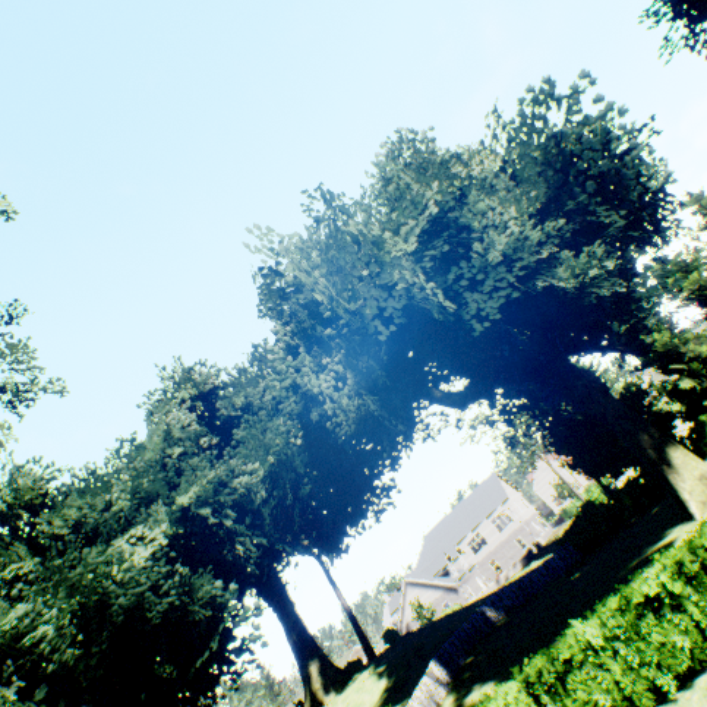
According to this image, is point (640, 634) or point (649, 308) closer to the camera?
point (640, 634)

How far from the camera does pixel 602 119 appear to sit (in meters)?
18.8

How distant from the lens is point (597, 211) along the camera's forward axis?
20467mm

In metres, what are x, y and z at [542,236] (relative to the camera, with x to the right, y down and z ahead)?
(7.38, -4.68, 18.51)

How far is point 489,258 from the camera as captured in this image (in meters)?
18.4

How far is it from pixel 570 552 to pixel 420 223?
31174mm

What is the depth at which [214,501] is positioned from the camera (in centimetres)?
3222

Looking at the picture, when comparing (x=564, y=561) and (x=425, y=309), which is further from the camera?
(x=564, y=561)

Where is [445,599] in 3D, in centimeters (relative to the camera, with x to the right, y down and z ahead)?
(1144, 3077, 6246)

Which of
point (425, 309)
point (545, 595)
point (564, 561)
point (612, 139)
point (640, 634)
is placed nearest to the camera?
point (640, 634)

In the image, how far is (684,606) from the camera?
1060 cm

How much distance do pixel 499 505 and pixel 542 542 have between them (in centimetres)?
679

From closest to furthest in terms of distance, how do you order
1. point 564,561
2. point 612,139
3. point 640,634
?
point 640,634 < point 612,139 < point 564,561

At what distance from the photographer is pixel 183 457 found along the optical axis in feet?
116

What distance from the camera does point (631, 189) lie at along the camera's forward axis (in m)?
22.8

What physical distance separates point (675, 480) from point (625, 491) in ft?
49.8

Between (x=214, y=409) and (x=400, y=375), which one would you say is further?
(x=214, y=409)

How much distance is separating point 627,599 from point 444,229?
41.6 feet

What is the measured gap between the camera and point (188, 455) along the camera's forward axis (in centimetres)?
3563

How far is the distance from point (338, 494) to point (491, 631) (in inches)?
570

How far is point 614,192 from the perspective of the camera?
22428 millimetres

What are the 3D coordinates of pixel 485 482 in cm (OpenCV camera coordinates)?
(2038, 1979, 7619)

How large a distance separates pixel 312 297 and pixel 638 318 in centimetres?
1928
